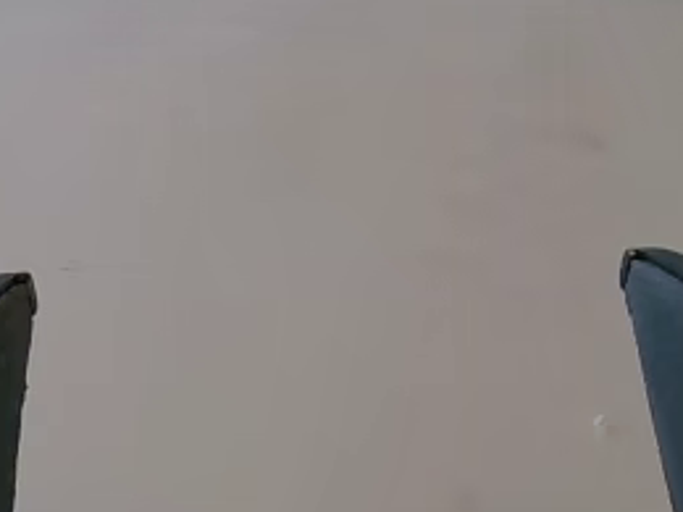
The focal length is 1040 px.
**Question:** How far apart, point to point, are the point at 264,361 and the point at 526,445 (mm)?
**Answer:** 59

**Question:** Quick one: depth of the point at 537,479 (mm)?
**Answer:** 207

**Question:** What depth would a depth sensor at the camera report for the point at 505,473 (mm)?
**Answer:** 208

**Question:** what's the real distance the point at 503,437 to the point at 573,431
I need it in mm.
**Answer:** 15

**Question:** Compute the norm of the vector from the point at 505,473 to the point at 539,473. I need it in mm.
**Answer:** 7

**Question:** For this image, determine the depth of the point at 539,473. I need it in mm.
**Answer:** 209

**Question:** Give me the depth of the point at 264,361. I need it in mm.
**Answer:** 231

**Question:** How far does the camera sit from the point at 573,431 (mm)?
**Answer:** 219

